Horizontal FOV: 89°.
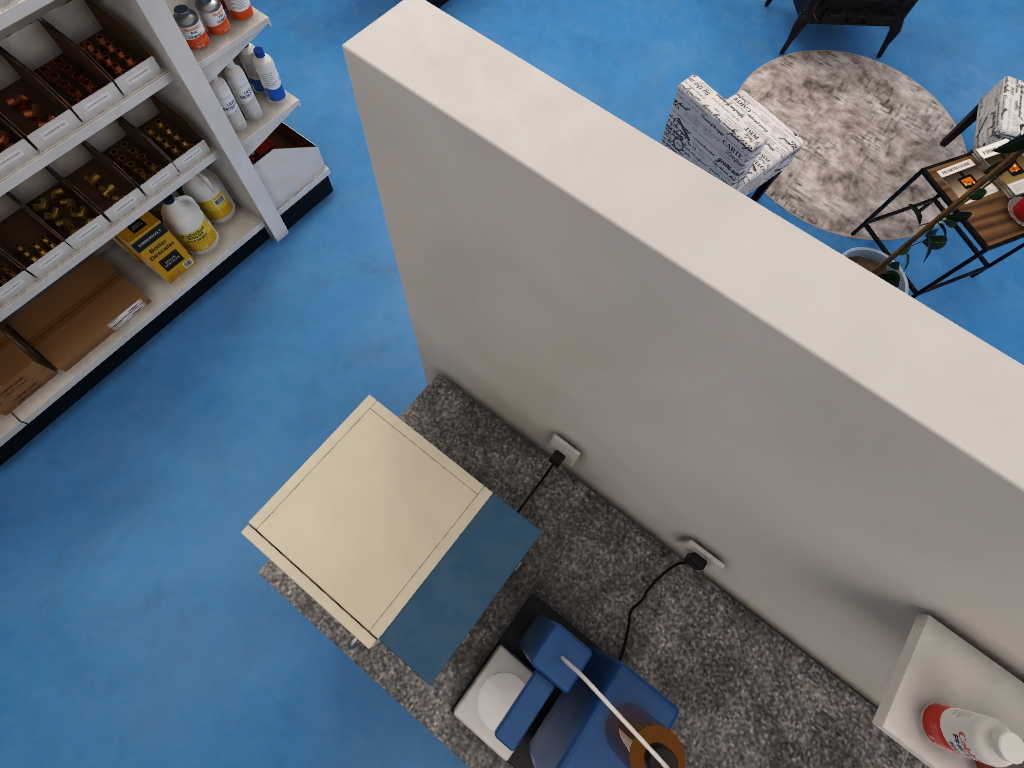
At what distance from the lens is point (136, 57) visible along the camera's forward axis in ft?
5.642

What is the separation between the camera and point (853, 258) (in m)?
2.416

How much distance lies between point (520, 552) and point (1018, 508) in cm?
64.8

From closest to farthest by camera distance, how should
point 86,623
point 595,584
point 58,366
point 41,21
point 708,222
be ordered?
point 708,222 → point 595,584 → point 41,21 → point 86,623 → point 58,366

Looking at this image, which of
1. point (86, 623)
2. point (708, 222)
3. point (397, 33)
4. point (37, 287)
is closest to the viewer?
point (708, 222)

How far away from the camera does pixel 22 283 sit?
175.7 cm

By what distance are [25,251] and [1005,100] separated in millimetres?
4261

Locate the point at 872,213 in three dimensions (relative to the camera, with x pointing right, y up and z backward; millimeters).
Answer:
(1783, 844, -2597)

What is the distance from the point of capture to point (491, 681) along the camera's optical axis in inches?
42.80

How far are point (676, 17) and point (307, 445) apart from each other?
3336 mm

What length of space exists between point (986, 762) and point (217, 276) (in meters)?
2.762

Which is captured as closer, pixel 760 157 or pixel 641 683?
pixel 641 683

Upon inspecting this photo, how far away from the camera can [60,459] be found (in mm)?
2103

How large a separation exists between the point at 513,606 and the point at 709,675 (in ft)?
1.497

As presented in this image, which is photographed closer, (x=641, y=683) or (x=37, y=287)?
(x=641, y=683)

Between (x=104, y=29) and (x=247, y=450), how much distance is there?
1.537 metres

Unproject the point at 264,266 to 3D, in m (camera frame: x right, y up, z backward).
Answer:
(-1.164, 0.553, -2.469)

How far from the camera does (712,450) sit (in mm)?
749

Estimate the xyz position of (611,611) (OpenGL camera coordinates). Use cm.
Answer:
(22.6, -51.7, -119.4)

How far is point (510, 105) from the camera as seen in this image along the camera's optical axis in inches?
22.30

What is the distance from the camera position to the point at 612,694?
34.93 inches

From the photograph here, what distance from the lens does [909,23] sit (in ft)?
11.113
